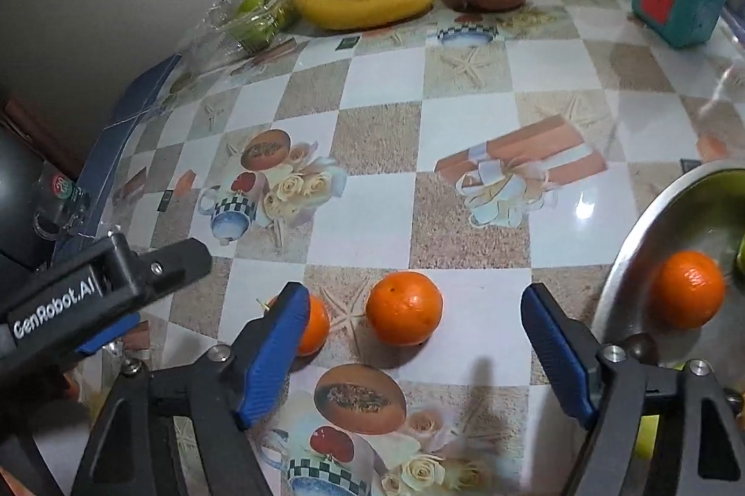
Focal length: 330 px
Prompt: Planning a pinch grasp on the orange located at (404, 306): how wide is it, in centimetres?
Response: Around 3.7 cm.

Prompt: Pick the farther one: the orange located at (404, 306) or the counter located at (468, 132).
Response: The counter.

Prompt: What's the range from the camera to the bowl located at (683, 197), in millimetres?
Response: Around 127 mm.

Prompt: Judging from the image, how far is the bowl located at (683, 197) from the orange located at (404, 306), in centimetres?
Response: Around 15.2 cm.

